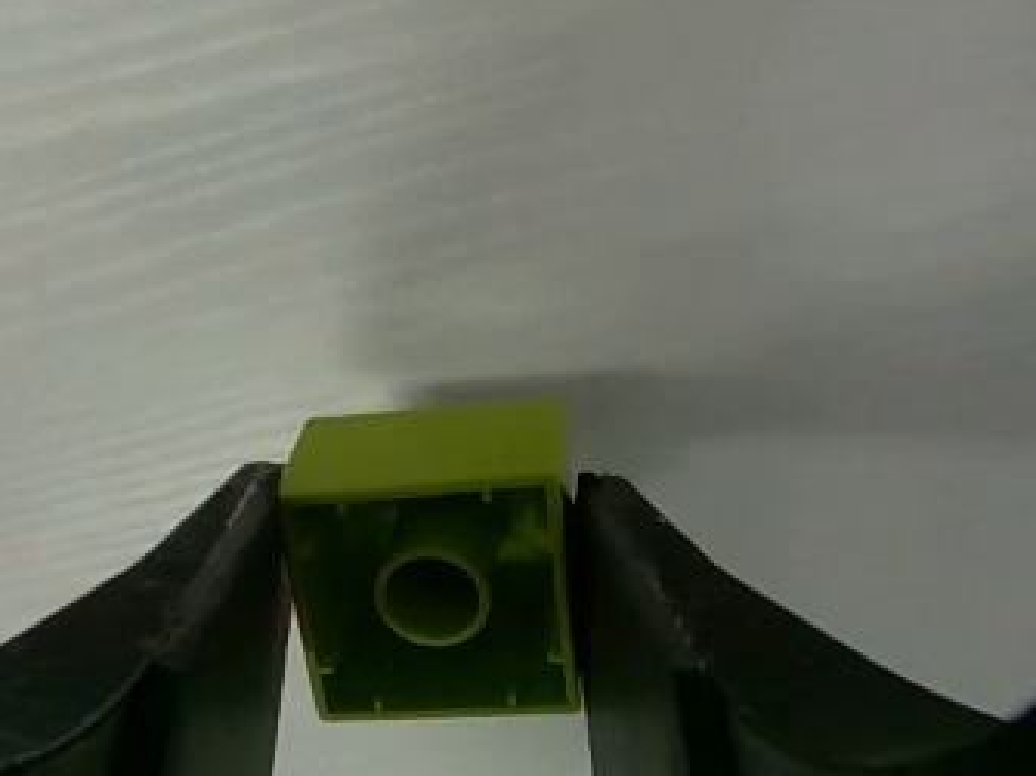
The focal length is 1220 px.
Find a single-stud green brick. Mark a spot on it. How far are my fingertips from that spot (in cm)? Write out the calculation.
Where the fingertips would meet: at (432, 496), depth ≈ 14.9 cm
Single-stud green brick: at (425, 517), depth ≈ 13.2 cm
Forward = object depth − fingertip depth = 13.2 − 14.9 = -1.7 cm
Right of the fingertips ≈ -0.1 cm
Down from the fingertips ≈ 0.0 cm
Total distance = √(forward² + right² + down²) = √((-1.7)² + (-0.1)² + 0.0²) = 1.7 cm
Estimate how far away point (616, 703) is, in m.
0.10
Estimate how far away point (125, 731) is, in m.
0.07
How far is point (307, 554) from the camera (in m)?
0.14
